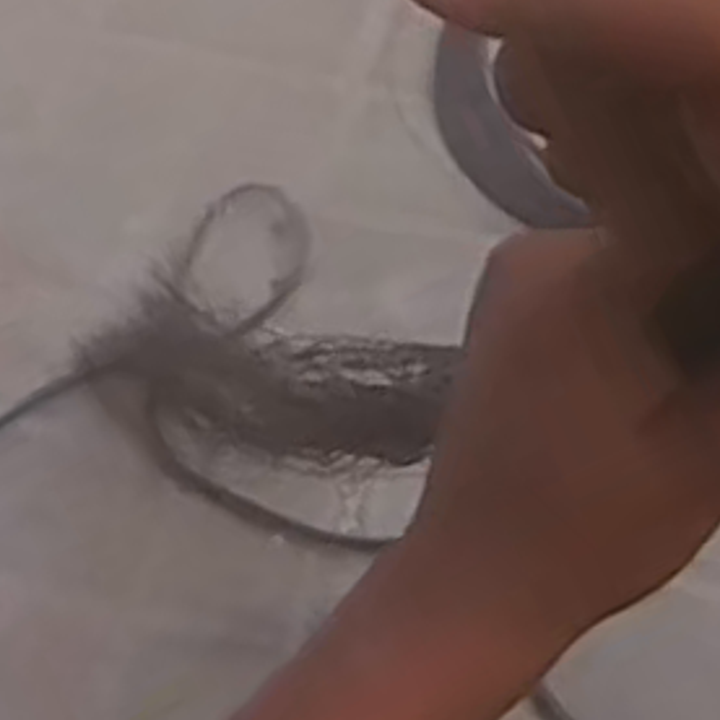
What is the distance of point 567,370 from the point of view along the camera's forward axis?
335mm

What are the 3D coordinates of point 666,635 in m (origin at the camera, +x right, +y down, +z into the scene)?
(0.190, 0.171, 0.898)

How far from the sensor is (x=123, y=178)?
42.78 inches

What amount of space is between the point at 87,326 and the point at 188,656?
252mm

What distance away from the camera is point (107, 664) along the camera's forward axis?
0.908 metres

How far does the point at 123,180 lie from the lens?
1087mm

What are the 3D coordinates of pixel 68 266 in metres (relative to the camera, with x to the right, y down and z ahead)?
(-0.205, -0.066, 1.061)

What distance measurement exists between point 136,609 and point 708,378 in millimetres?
645

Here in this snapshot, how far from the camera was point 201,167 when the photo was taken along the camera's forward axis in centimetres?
108.8

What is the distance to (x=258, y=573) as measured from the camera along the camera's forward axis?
3.033 ft

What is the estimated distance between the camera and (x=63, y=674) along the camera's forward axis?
0.908 metres

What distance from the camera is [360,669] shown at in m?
0.347

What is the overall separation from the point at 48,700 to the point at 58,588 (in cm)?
7.4

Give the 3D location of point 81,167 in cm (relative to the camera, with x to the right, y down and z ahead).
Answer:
(-20.0, -13.8, 108.8)

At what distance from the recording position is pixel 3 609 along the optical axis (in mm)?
940
